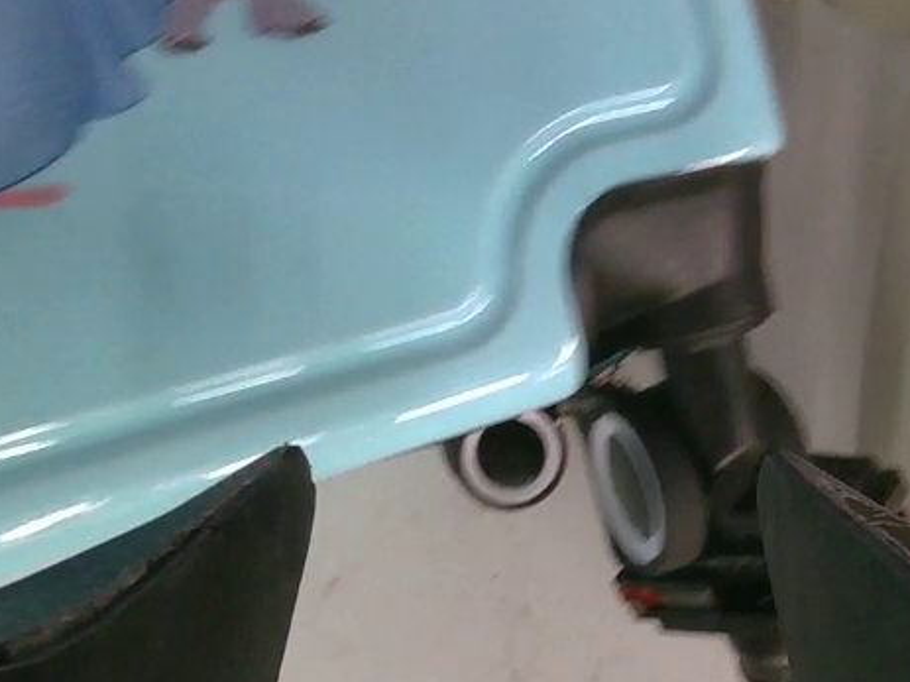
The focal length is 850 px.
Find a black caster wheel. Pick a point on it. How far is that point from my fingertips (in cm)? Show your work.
Where the fingertips would meet: at (528, 476), depth: about 14.9 cm
Black caster wheel: at (504, 460), depth: about 39.0 cm
Ahead = object depth - fingertip depth = 39.0 - 14.9 = 24.1 cm
Right of the fingertips: about -1.5 cm
Down from the fingertips: about 2.1 cm
Total distance = sqrt(ahead^2 + right^2 + down^2) = sqrt(24.1^2 + (-1.5)^2 + 2.1^2) = 24.2 cm
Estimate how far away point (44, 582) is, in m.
0.090
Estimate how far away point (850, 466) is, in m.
0.304
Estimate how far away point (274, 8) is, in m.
0.179
